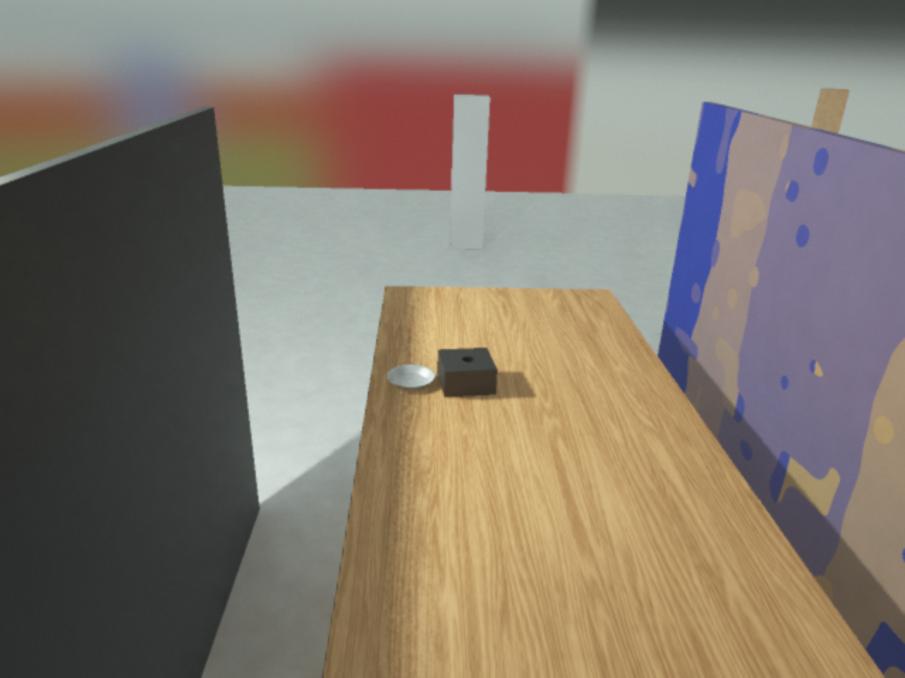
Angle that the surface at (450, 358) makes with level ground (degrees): 1
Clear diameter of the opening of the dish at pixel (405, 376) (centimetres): 8
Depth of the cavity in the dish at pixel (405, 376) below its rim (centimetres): 1
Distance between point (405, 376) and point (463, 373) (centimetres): 12
